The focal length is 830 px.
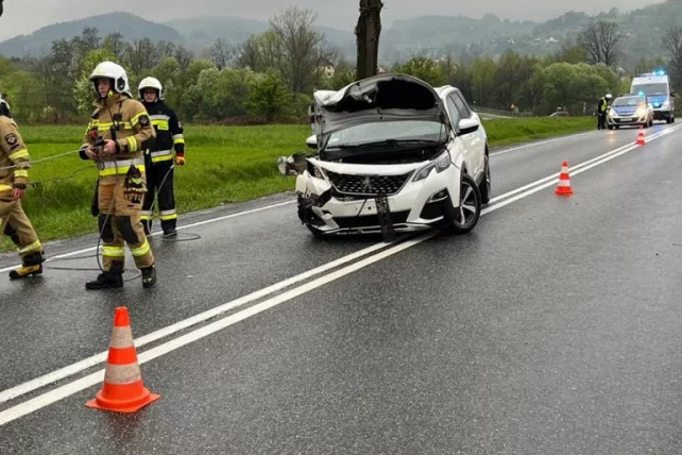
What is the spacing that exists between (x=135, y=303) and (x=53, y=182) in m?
9.61

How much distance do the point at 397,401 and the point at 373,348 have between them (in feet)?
3.22

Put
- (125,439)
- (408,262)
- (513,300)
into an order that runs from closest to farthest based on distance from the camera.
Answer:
(125,439) → (513,300) → (408,262)

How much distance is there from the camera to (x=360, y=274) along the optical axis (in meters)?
7.77

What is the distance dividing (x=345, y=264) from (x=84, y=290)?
251 cm

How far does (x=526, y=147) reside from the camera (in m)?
27.9

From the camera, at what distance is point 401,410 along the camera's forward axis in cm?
445

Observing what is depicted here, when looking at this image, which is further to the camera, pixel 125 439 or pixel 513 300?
pixel 513 300

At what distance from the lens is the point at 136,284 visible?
7612 millimetres

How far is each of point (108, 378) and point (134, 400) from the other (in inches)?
7.2

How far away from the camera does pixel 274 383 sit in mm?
4857

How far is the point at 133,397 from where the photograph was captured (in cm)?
447

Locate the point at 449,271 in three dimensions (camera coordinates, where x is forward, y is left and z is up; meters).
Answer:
(7.92, -1.03, -0.42)

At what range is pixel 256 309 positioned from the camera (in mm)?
6468

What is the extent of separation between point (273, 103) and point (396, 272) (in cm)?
5209

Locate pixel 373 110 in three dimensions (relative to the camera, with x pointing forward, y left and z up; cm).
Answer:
(1044, -40, 148)

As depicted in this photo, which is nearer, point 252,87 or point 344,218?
point 344,218

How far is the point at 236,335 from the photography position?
5793mm

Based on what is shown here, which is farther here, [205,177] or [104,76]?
[205,177]

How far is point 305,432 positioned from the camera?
13.7ft

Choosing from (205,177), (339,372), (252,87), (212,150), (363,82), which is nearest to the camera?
(339,372)

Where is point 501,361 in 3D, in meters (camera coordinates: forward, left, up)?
(5.25, -1.00, -0.84)

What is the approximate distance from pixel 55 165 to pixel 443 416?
18.3m
